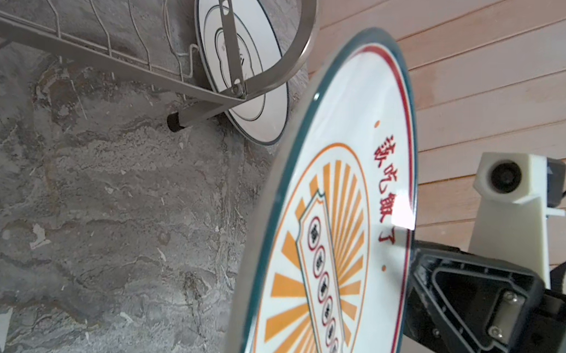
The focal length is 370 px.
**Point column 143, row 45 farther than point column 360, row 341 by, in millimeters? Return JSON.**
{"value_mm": 100}

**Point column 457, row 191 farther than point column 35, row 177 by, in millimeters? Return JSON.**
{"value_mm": 456}

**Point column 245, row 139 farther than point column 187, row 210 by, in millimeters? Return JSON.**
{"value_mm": 117}

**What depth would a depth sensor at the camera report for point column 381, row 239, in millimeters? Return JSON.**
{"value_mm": 223}

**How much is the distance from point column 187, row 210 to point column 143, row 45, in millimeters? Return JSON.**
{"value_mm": 143}

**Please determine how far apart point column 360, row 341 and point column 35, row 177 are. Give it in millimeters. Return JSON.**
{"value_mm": 212}

